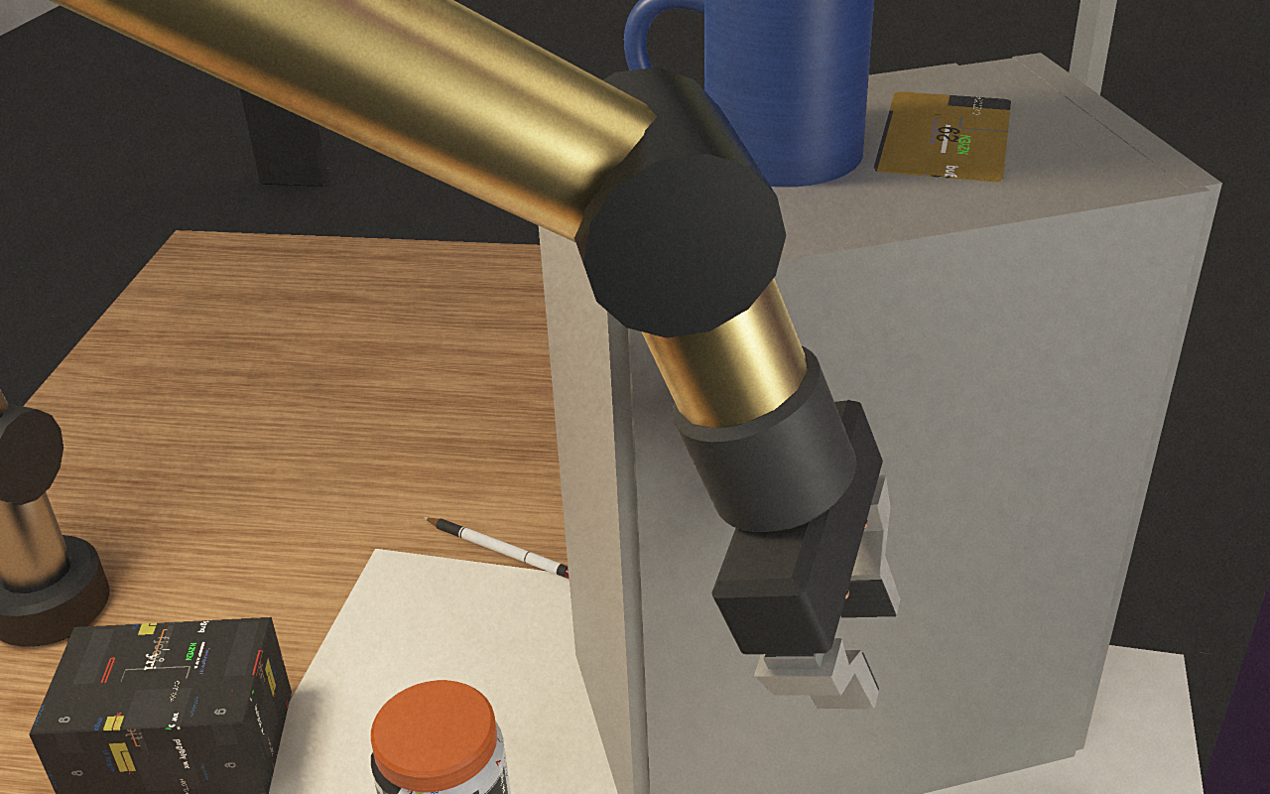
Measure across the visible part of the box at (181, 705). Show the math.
Physical size ≈ 13.3 cm
Endpoints: (42, 705), (288, 705)
Size in pixels = 288 − 42 = 246 px
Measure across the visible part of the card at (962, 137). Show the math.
Physical size ≈ 5.4 cm
Endpoints: (884, 130), (1006, 141)
Size in pixels = √((1006 − 884)² + (141 − 130)²) = 122 px
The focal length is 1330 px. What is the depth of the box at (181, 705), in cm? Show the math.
Depth = focal length × physical size ÷ size in pixels = 1330 × 13.3 ÷ 246 = 71.9 cm
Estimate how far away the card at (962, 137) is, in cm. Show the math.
Depth = focal length × physical size ÷ size in pixels = 1330 × 5.4 ÷ 122 = 58.9 cm
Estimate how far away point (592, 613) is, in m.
0.71
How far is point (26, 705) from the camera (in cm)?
81.1
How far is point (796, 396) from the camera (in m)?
0.41
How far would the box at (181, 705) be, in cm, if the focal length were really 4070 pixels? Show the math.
Depth = focal length × physical size ÷ size in pixels = 4070 × 13.3 ÷ 246 = 220.0 cm
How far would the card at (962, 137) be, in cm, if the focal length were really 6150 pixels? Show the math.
Depth = focal length × physical size ÷ size in pixels = 6150 × 5.4 ÷ 122 = 272.2 cm
